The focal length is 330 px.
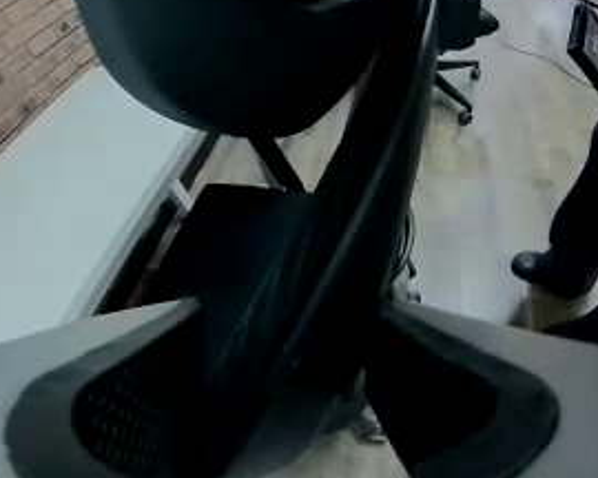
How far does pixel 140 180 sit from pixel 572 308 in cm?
121.6

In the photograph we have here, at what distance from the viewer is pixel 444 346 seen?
0.085 metres

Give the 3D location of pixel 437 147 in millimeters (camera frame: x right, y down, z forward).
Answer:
(600, -372, 1341)

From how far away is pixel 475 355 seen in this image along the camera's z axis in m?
0.078

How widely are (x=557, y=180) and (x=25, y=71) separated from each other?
187.5 centimetres

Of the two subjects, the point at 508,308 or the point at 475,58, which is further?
the point at 475,58

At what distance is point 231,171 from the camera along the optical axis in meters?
1.547

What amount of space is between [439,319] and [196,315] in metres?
0.074

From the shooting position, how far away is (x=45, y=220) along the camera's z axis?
521 millimetres

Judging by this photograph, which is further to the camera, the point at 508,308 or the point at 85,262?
the point at 508,308

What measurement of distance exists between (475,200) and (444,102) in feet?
1.935

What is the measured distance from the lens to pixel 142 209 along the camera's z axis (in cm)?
51.0

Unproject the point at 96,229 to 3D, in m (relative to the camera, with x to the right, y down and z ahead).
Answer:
(-0.316, -0.002, 0.485)

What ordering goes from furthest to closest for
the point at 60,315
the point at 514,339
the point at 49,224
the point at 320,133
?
the point at 320,133 > the point at 49,224 > the point at 60,315 > the point at 514,339

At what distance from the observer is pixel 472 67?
1451 mm

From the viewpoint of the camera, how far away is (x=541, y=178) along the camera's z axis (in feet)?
3.760

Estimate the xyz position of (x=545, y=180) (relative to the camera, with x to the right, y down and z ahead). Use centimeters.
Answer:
(96.6, -17.5, 113.7)

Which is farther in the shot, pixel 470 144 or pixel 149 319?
pixel 470 144

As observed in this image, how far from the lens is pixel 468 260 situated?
1078mm

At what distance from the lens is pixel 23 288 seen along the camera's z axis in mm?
447

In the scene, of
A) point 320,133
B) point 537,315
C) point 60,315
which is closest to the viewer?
point 60,315

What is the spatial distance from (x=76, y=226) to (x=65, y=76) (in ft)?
2.309

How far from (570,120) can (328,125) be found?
116.1 cm
